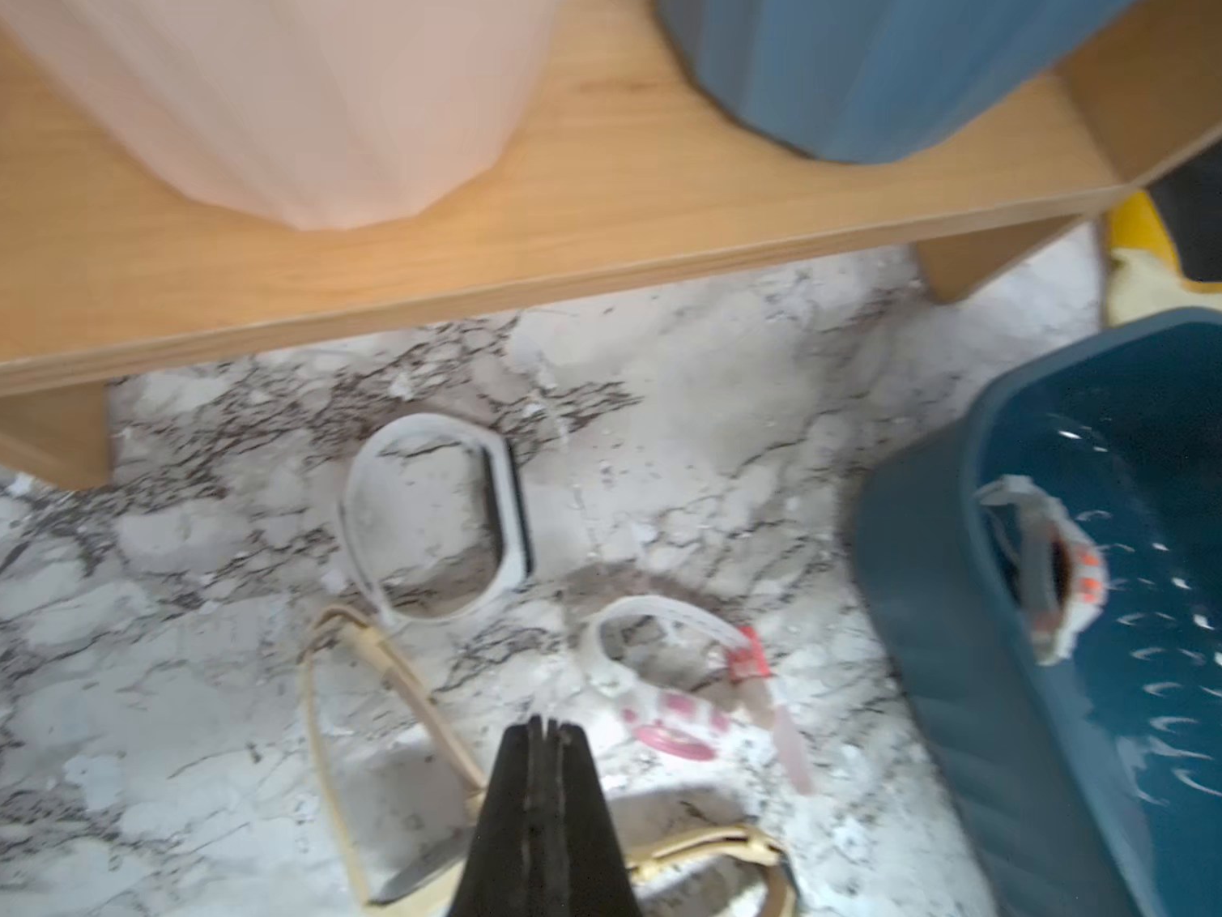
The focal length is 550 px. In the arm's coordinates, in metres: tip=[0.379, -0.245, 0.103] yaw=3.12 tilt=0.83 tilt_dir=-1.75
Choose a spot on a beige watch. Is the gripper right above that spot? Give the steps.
Beige watch: at (682, 849)
Where the gripper would land: (535, 749)
Offset right in the picture ≈ 0.061 m
Offset up in the picture ≈ -0.040 m
Picture right, in the arm's axes = (cos(yaw), sin(yaw)) = (cos(3.12), sin(3.12)) = (-1.000, 0.022)
Picture up, in the arm's axes = (-sin(yaw), cos(yaw)) = (-0.022, -1.000)
Move = offset right × picture right + offset up × picture up = 0.061 × (-1.000, 0.022) + (-0.040) × (-0.022, -1.000) = (-0.060, 0.041) m
Goal = tip + move = (0.379, -0.245) + (-0.060, 0.041) = (0.319, -0.204) m
Length of the move = √((-0.060)² + 0.041²) = 0.073 m
Lined up (within 0.02 m)? 0.073 ≥ 0.02, so no
